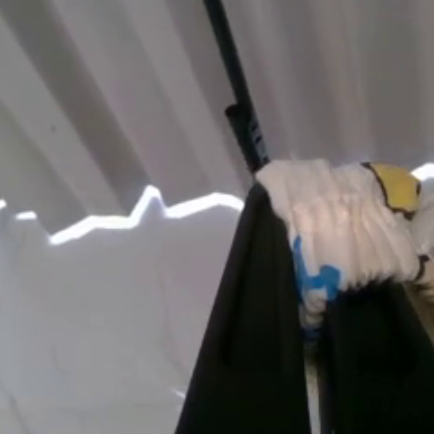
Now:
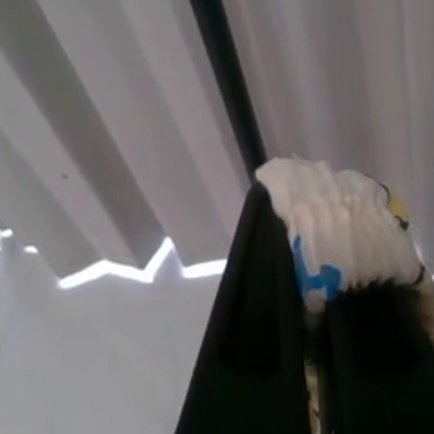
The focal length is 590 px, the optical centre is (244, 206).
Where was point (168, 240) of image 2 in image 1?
[150, 187]
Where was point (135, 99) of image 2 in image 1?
[114, 47]
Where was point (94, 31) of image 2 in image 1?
out of view
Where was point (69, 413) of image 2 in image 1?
[71, 346]
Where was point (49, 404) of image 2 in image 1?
[52, 341]
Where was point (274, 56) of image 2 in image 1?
out of view
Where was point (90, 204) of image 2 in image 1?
[77, 155]
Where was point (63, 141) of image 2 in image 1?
[51, 93]
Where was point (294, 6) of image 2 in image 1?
out of view
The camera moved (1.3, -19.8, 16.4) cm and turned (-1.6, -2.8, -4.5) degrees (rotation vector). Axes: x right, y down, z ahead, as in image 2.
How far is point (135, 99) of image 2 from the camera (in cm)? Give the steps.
Same point in image 1: (114, 47)
Lens distortion: small
Without the rotation = (114, 47) rotated by (1.6, 2.8, 4.5) degrees = (156, 22)
Parallax in y = 22 − 99 = -77 px
Pixels from centre = 22 − 206 = -184 px
Depth = (focal length × move down − pixels from centre × move ahead) ÷ parallax = (590 × (-19.8) − (-184) × 16.4) ÷ (-77) = (-11682 − (-3017.6)) ÷ (-77) = -8664.4 ÷ (-77) = 112.5 cm
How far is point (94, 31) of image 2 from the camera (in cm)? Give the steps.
Same point in image 1: out of view, so can't triangulate
Depth ≈ 100.9 cm
